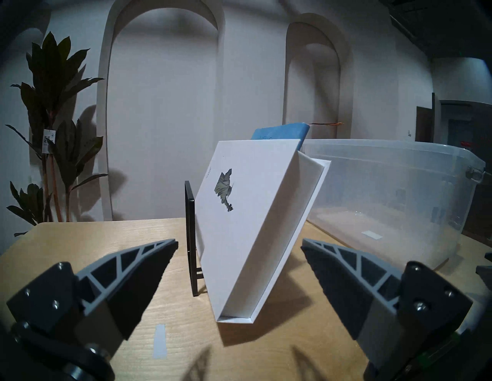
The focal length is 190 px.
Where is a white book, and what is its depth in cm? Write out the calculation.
Location: (260, 187)
Endpoints: (209, 297), (281, 139)
Apparent span = sqrt((281 - 209)^2 + (297 - 139)^2) = 174 px
Physical span ≈ 16.8 cm
Distance from the camera = focal length * physical span / apparent span = 190 * 16.8 / 174 = 18.3 cm
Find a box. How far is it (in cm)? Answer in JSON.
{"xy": [393, 200], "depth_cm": 28.2}
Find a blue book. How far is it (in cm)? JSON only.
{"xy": [292, 130], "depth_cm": 22.5}
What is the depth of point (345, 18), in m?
1.464
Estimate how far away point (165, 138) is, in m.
1.350
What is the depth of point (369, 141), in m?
0.305
